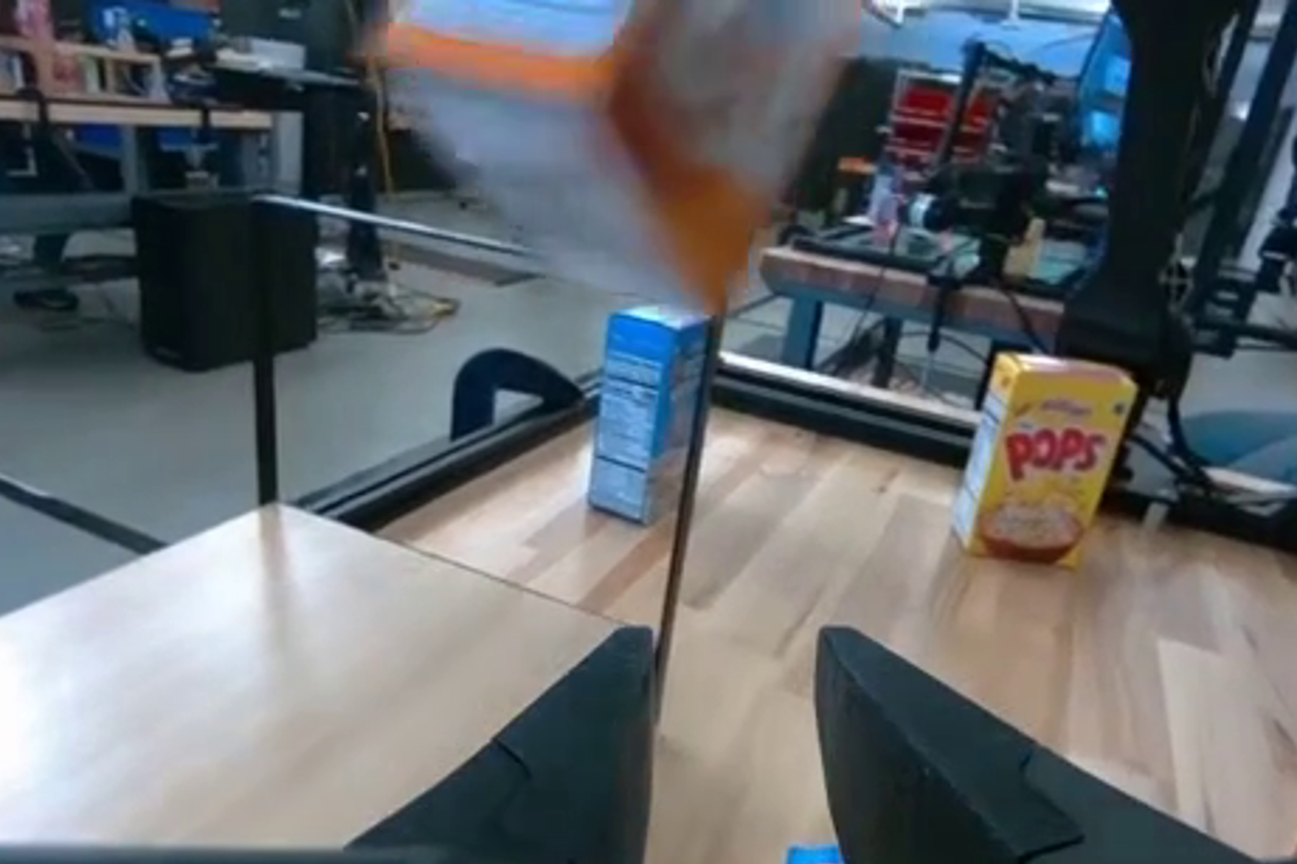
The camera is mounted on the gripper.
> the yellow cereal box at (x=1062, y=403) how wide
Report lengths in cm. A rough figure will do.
About 8 cm
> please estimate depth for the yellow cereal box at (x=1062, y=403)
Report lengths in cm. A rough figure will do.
About 54 cm
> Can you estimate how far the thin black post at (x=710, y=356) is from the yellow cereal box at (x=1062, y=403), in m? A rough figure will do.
About 0.31 m
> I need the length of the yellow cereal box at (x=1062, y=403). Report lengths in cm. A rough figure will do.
About 13 cm
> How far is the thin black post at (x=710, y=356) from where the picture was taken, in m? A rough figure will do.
About 0.31 m
